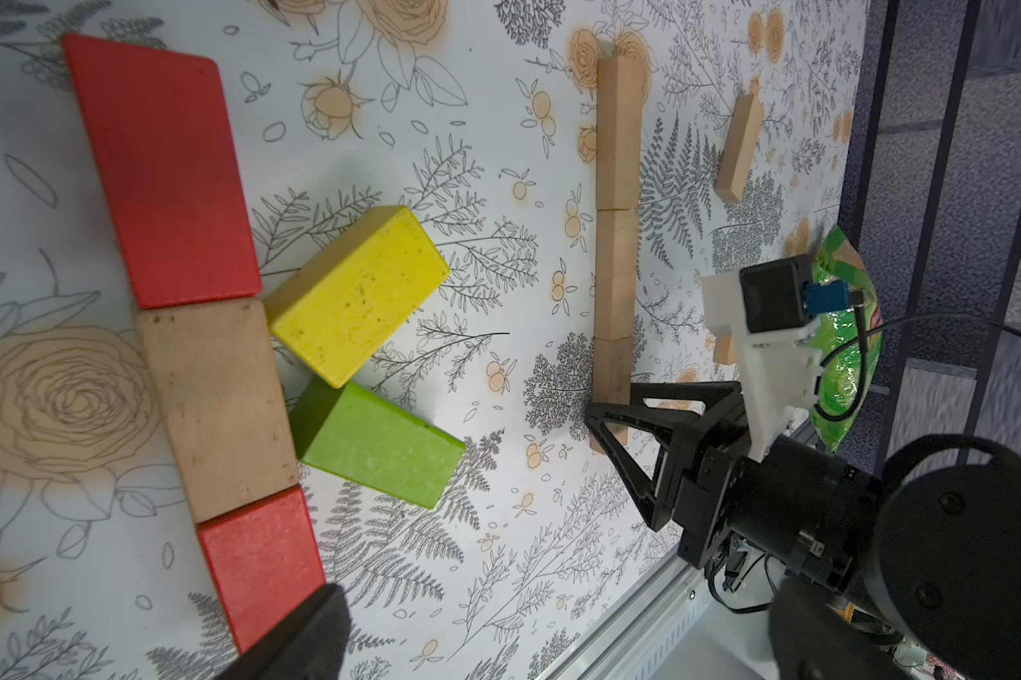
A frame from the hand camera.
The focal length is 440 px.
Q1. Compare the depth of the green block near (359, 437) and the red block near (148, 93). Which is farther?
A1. the green block

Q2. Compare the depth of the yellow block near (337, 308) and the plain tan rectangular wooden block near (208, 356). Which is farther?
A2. the yellow block

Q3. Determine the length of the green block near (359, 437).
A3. 64 mm

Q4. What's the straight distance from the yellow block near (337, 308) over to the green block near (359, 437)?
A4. 44 mm

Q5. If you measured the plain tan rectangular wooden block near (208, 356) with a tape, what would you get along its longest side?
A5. 58 mm

